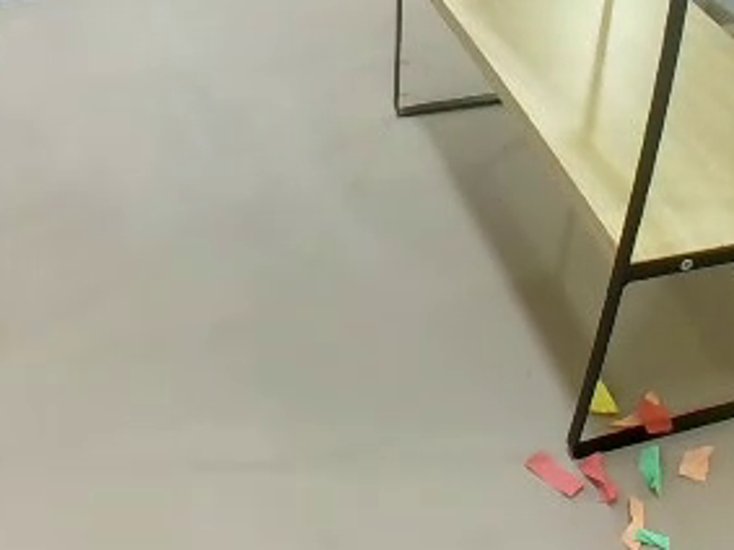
Is point column 579, row 71 nearer than 10 inches to the camera or not?
=> No
I'm wondering how far point column 496, row 281 is from the brown tabletop at column 258, row 374.
=> The direct distance between the brown tabletop at column 258, row 374 and point column 496, row 281 works out to 7.6 inches.
Between point column 9, row 55 and point column 465, row 421, what's the distance?
=> The real-world distance between point column 9, row 55 and point column 465, row 421 is approximately 26.4 inches.
How far does the brown tabletop at column 258, row 374 lie from the point of view of this shot?
=> From the lens, the brown tabletop at column 258, row 374 is about 24.5 inches away.
How far away from the viewer does point column 361, row 123 sit?
=> Point column 361, row 123 has a depth from the camera of 33.1 inches.
